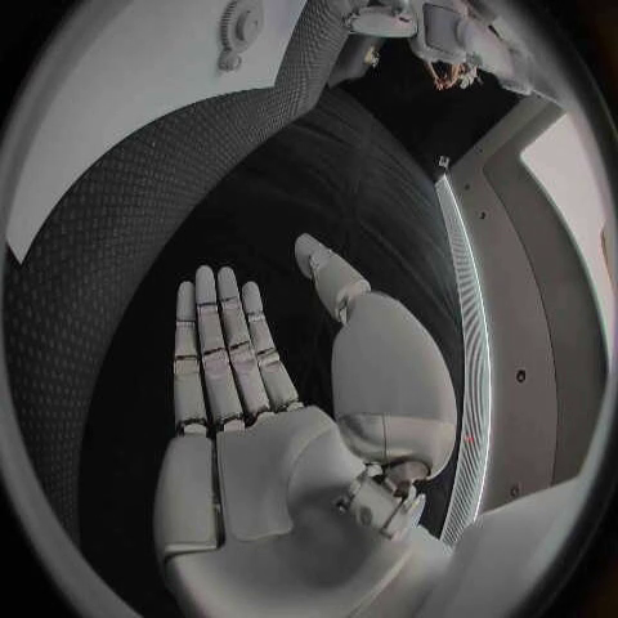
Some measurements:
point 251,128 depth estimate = 25.7 centimetres
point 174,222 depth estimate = 20.0 centimetres
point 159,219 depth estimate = 16.6 centimetres
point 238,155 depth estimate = 27.7 centimetres
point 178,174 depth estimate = 16.0 centimetres
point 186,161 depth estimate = 16.1 centimetres
